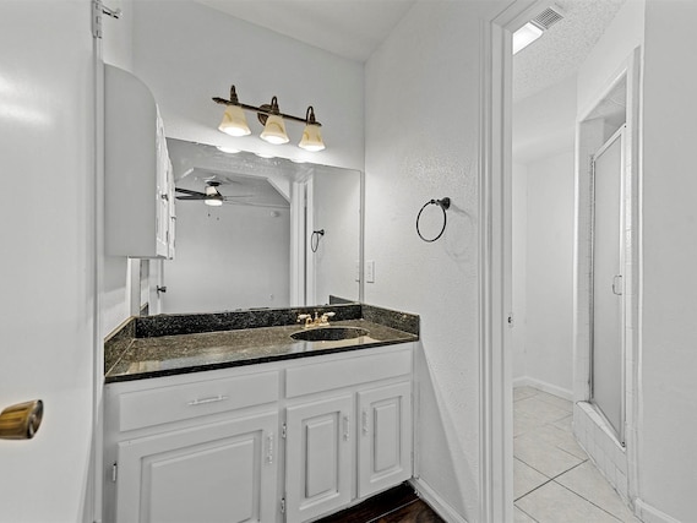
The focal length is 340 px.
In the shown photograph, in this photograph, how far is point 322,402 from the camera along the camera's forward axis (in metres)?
1.52

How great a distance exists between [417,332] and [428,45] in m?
1.48

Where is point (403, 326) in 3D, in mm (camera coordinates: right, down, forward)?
(307, 363, 1881)

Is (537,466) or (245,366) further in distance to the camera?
(537,466)

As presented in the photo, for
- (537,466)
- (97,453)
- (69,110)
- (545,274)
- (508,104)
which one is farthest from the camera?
(545,274)

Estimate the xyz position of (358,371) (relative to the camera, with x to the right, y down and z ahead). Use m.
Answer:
(0.05, 0.52, 1.60)

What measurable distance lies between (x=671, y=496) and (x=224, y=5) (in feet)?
10.4

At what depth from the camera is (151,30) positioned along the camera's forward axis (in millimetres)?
1717

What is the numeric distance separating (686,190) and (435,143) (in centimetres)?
105

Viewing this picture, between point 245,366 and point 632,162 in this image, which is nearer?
point 245,366

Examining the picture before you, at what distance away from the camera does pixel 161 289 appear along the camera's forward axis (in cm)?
177

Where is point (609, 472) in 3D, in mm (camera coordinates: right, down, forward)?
(1414, 1142, 1822)

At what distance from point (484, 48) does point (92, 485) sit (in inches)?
83.3

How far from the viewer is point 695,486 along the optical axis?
1.36 m

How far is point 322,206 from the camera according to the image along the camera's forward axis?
7.31 feet

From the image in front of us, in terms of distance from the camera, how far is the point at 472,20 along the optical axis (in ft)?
4.78

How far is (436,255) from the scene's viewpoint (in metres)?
1.66

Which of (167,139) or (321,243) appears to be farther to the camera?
(321,243)

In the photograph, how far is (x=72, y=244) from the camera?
2.63 ft

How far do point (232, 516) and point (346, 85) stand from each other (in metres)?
2.42

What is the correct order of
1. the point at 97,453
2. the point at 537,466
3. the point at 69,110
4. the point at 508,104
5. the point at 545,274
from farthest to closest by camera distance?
the point at 545,274, the point at 537,466, the point at 508,104, the point at 97,453, the point at 69,110

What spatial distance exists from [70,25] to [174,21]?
1237mm

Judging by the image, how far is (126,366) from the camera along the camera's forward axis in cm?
124
